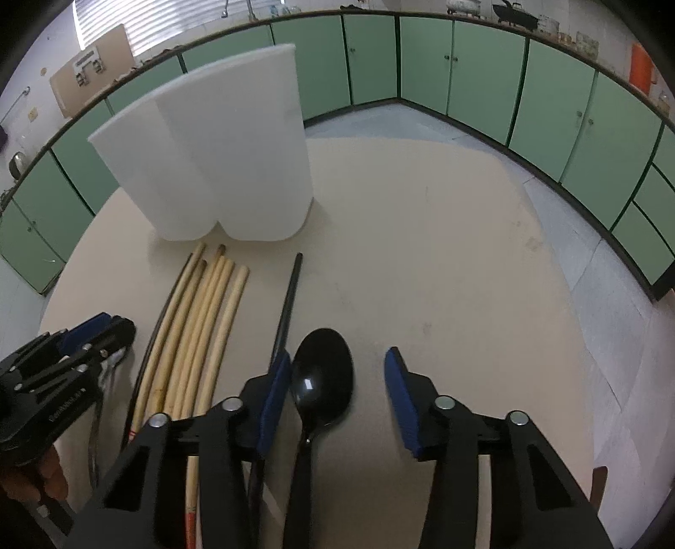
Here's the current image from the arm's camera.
Seen from the camera, the spot at pixel (409, 251) lies further off than the spot at pixel (441, 303) by about 2.2 centimeters.
The range from the camera to the black plastic spoon seen at (322, 380) is 9.9 centimeters.
The camera's distance to the spot at pixel (433, 291) comes out to 14.0 centimeters.
From the spot at pixel (313, 435) to the spot at pixel (147, 275) it is 17.9 centimeters.
The depth of the spot at pixel (147, 275) is 17.3 centimeters.
The camera is separated from the spot at pixel (313, 435) by 10.2 centimeters.
Comparing the spot at pixel (271, 384) with the spot at pixel (322, 105), the object at greater depth is the spot at pixel (322, 105).
Straight-line distance, the spot at pixel (441, 303) to the black plastic spoon seen at (322, 380): 7.8 centimeters.
